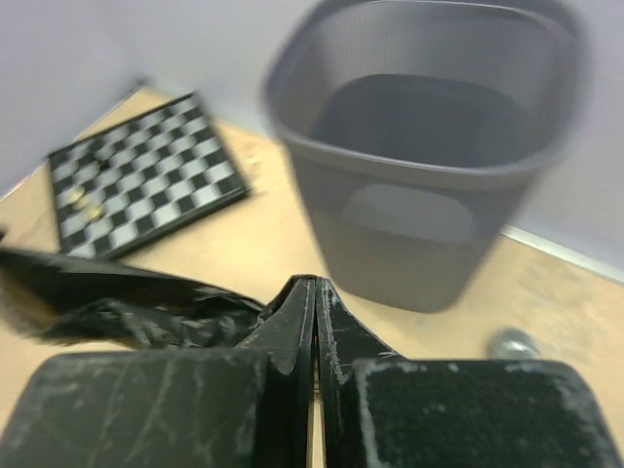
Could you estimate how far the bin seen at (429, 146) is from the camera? 0.521 metres
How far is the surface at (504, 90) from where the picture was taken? 0.418 metres
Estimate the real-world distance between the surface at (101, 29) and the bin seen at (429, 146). 0.734 metres
